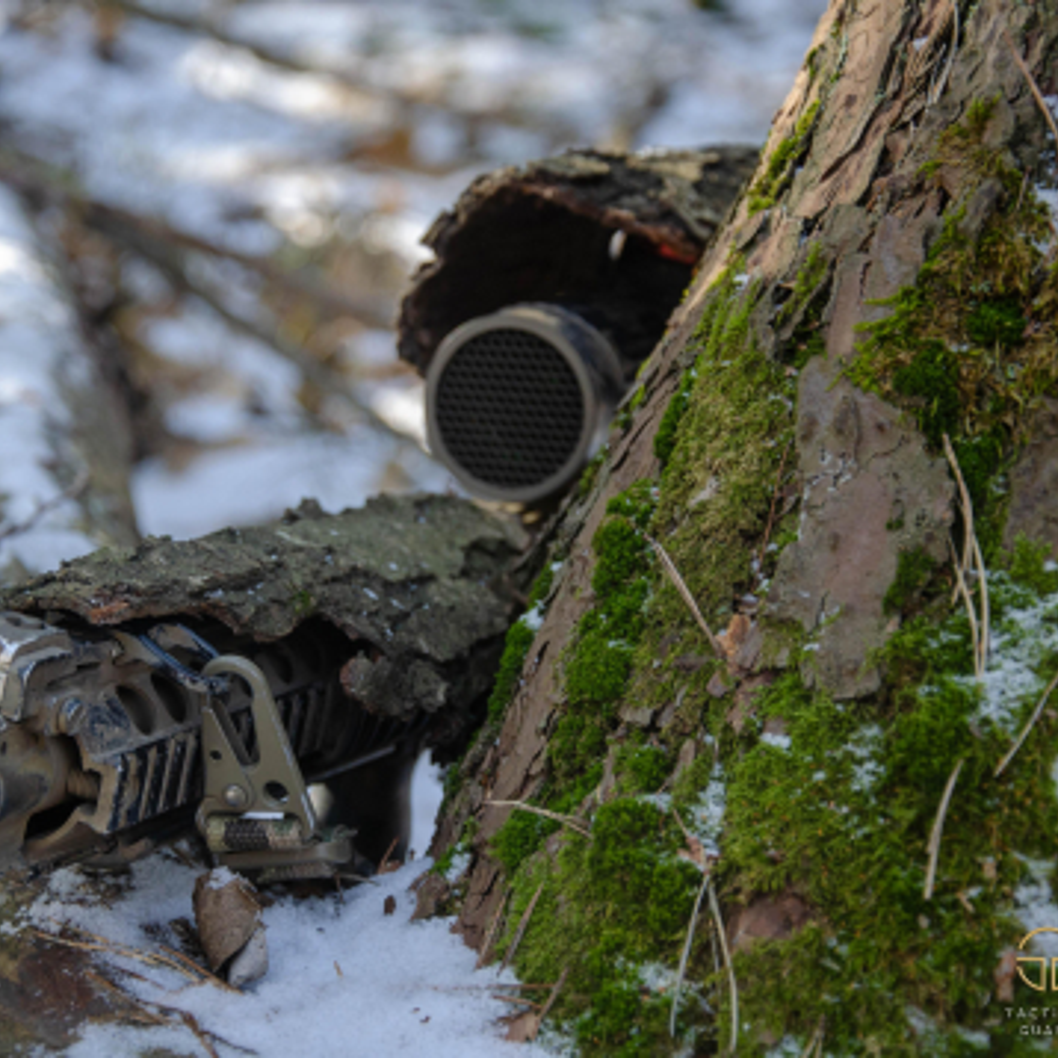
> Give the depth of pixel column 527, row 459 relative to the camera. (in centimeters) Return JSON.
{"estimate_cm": 52.4}
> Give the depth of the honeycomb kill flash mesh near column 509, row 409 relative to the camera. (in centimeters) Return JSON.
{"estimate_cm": 52.0}
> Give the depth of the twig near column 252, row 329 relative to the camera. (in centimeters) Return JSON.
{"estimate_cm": 87.8}
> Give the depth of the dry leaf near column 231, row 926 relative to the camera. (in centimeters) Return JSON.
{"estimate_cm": 36.6}
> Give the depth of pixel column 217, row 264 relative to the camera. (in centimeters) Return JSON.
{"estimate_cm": 93.8}
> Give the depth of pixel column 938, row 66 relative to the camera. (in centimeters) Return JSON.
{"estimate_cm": 35.1}
